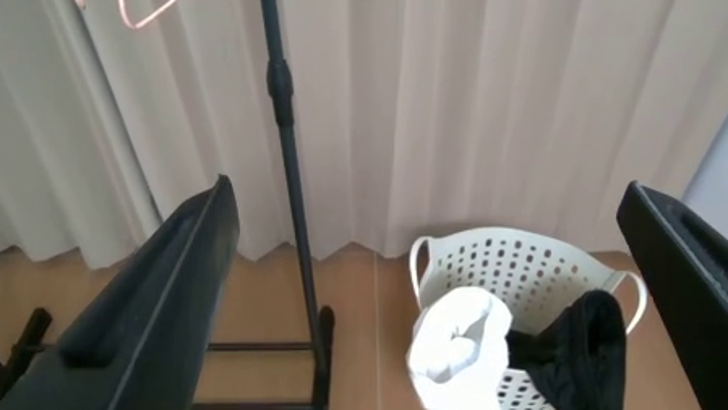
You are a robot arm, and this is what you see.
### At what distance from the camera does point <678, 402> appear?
About 4.0 ft

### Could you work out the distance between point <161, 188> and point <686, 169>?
About 4.4 ft

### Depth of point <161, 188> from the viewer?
About 4.3 ft

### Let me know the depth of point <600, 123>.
About 4.0 ft

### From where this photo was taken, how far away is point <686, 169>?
About 4.3 ft

